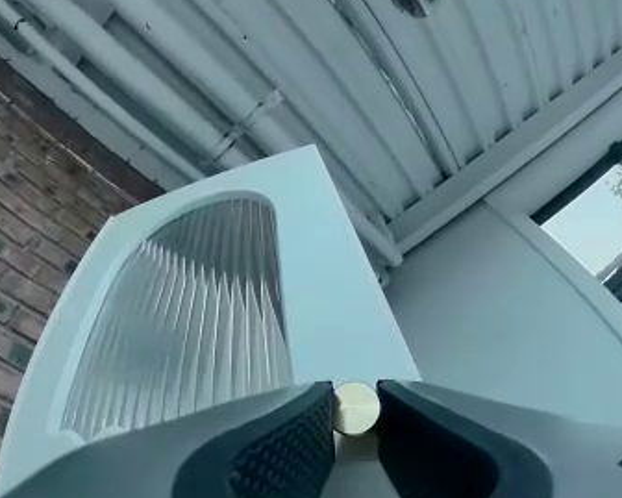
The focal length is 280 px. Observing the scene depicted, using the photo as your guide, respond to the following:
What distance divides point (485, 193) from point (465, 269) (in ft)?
1.66

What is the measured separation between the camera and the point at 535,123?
50.59 inches

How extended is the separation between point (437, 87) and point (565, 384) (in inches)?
58.43

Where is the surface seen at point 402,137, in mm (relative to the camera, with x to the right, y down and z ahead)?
(489, -610, 1407)

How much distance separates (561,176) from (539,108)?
0.46 metres

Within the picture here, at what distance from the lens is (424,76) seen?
3.916 feet

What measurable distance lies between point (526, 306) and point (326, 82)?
1.37 metres

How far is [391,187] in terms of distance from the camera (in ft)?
5.24

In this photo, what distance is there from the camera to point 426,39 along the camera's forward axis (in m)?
1.08

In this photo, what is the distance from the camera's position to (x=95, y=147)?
82.1cm

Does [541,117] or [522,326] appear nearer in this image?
[522,326]

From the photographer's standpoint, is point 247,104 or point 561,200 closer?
point 247,104

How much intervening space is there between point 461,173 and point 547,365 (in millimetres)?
1162

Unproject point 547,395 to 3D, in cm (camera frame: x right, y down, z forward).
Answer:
(89.3, 57.7, 78.3)

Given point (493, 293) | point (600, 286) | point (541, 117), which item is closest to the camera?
point (600, 286)

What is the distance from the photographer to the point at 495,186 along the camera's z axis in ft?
4.62

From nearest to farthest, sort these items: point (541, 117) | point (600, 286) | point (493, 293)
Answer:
point (600, 286)
point (493, 293)
point (541, 117)

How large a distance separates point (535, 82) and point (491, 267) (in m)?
1.17

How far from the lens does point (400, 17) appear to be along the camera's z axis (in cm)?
100.7

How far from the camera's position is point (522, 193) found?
1.35 meters

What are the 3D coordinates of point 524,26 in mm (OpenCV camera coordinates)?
(1101, -1206, 992)

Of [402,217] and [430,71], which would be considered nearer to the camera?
[430,71]

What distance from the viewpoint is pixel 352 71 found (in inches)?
45.85
